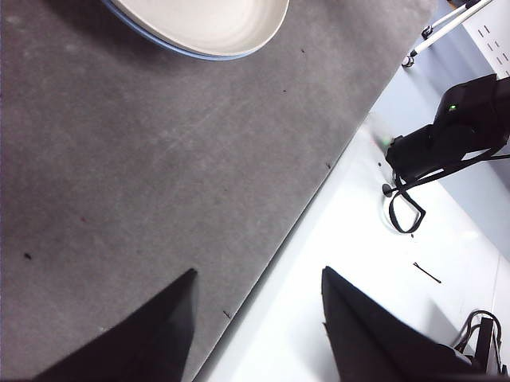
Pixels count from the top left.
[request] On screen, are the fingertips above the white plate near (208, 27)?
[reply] No
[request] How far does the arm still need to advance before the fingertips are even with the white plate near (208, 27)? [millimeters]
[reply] About 296 millimeters
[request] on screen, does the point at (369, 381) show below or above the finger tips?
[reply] Below
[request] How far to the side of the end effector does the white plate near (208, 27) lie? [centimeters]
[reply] 5.4 centimeters left
